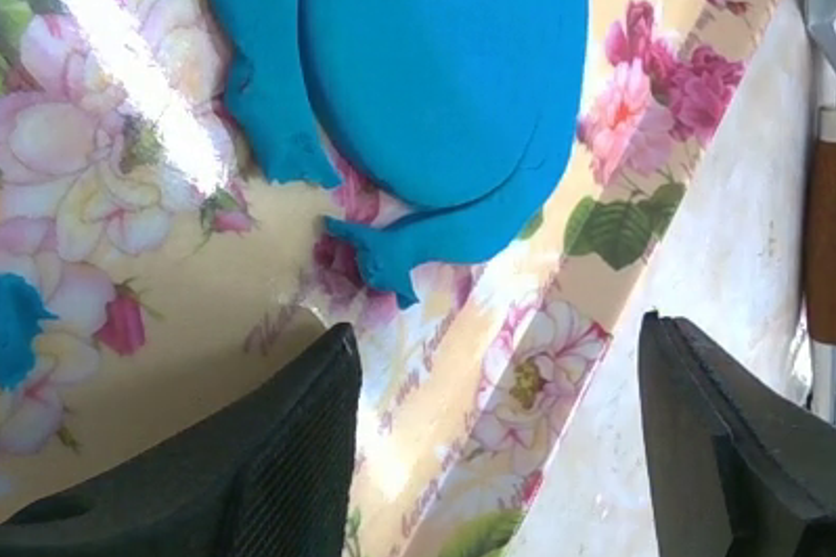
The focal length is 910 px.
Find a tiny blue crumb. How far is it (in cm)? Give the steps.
Pixel: (11, 317)
Edge pixels: (8, 390), (23, 278)
Span in the image = √((23 − 8)² + (390 − 278)²) = 113 px
Real span ≈ 1.3 cm
Depth = focal length × real span / span in the image = 910 × 1.3 / 113 = 10.5 cm
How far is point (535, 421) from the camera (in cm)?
18.7
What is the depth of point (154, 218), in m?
0.121
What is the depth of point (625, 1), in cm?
21.0
